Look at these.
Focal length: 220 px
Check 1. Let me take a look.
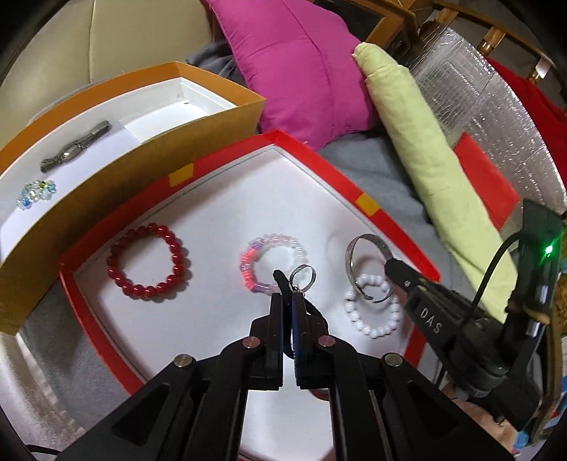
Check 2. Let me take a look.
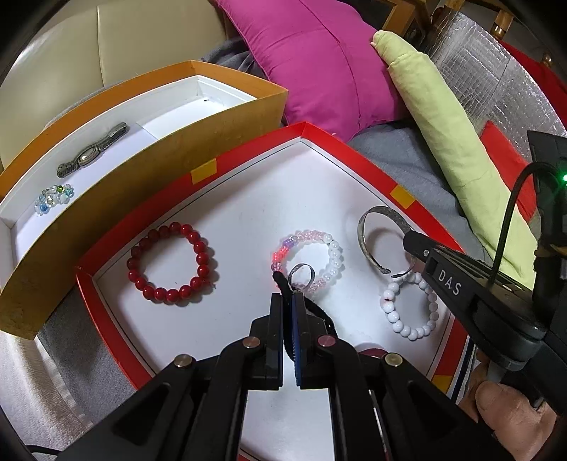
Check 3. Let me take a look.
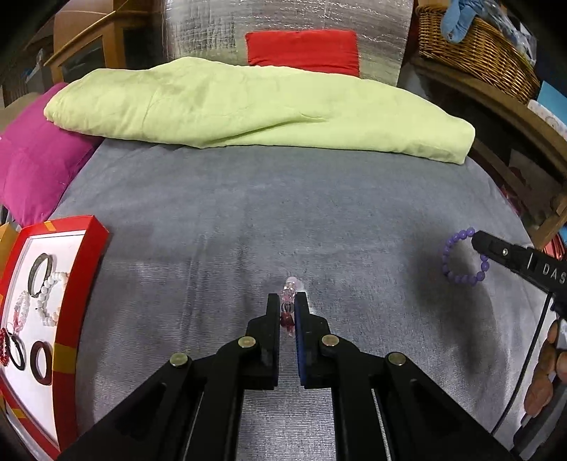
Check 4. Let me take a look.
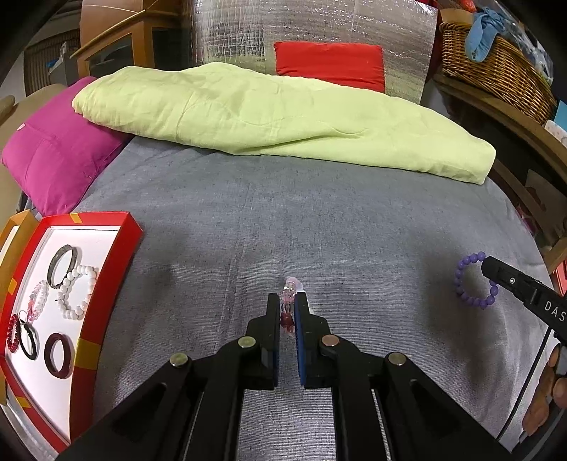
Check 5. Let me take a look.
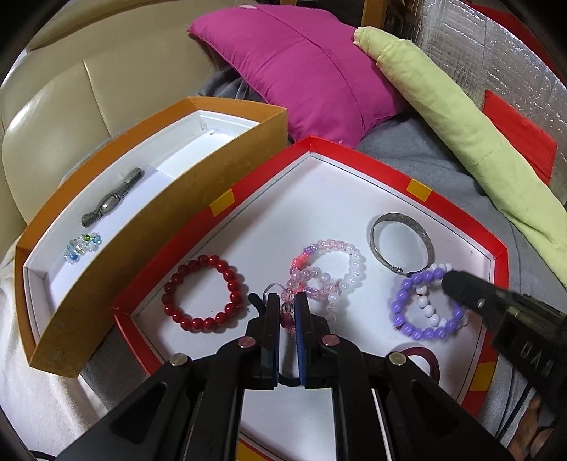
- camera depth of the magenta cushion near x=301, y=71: 22.7 centimeters
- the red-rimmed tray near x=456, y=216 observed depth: 17.1 centimeters
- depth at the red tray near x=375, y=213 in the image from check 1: 22.7 centimeters
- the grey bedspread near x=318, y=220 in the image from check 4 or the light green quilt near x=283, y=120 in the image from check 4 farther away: The light green quilt
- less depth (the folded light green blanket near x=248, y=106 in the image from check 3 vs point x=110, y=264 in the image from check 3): Point x=110, y=264 in the image from check 3
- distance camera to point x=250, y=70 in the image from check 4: 46.6 centimeters
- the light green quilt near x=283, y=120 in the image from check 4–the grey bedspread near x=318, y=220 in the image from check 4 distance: 18.0 centimeters
